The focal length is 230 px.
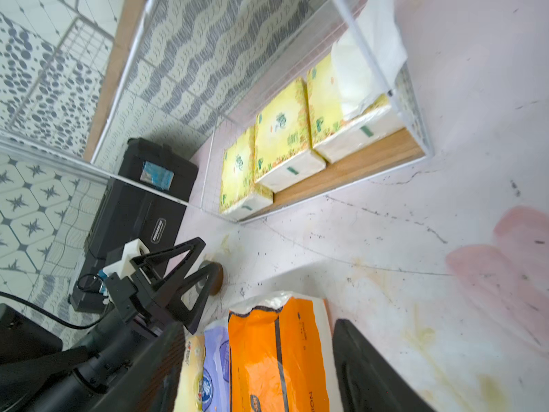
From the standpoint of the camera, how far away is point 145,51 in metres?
0.494

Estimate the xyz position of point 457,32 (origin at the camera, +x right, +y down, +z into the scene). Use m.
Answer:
(0.188, -0.169, 0.252)

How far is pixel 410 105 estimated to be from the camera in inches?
9.18

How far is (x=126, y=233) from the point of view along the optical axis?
0.525m

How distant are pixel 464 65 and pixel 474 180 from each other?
4.49 inches

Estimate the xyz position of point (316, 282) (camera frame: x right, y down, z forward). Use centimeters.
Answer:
(4.9, 8.4, 27.9)

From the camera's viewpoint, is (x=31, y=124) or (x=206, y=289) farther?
(x=31, y=124)

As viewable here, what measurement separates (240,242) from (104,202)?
0.395 metres

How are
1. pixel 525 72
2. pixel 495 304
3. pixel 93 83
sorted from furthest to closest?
pixel 93 83 → pixel 525 72 → pixel 495 304

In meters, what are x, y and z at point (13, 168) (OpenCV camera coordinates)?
(-0.798, -0.107, 0.638)

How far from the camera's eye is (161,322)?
228 mm

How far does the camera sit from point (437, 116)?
24.1 cm

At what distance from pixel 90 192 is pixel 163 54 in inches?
22.08

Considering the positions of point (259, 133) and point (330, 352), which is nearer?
point (330, 352)

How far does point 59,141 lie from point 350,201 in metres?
0.873

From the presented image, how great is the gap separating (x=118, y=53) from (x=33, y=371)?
0.778 feet

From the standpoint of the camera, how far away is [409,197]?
237 millimetres

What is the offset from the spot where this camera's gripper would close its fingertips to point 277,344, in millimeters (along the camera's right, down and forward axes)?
(9, 65, 110)

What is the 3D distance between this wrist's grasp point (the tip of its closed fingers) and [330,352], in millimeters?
172

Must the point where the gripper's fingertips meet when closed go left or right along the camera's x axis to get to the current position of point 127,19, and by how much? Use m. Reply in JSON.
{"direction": "left", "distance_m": 0.080}

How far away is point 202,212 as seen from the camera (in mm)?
553

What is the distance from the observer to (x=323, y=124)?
0.257 m

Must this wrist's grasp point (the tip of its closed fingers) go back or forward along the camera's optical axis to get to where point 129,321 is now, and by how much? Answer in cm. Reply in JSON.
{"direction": "forward", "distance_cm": 10.7}

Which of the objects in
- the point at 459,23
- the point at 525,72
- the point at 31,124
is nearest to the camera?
the point at 525,72

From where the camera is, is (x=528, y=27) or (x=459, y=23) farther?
(x=459, y=23)

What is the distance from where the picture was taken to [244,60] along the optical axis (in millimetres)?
541

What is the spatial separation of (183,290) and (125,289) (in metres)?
0.085
